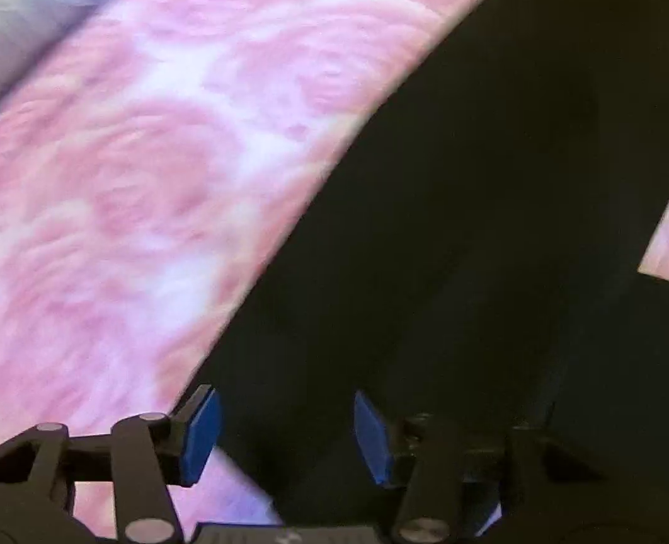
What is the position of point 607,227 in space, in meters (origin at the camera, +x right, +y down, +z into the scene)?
(0.167, -0.029, 0.252)

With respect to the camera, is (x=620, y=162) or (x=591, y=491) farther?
(x=620, y=162)

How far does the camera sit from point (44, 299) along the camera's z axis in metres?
0.318

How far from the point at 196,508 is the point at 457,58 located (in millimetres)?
347

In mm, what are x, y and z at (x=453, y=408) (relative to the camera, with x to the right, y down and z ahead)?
(64, 72, 238)

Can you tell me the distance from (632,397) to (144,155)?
1.242 ft

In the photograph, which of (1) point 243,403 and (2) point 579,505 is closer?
(2) point 579,505

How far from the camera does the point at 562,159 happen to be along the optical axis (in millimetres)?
268

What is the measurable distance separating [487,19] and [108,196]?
326 mm

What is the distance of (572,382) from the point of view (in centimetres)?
22.9

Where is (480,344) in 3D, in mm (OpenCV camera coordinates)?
(80, 38, 245)

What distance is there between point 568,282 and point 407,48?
0.690 feet

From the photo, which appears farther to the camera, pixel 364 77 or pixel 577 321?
pixel 364 77

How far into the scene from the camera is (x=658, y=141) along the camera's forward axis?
0.261 metres

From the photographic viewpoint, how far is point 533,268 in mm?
252

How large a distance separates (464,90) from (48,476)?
0.311m

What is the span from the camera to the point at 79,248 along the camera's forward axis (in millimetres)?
324

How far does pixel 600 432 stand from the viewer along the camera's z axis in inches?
8.52

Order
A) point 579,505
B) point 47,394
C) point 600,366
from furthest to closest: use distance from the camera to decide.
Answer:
point 47,394 → point 600,366 → point 579,505

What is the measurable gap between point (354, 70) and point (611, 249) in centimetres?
22.2

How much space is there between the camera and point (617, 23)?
0.294m

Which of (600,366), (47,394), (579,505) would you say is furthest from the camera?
(47,394)

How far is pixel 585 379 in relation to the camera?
22.8 centimetres
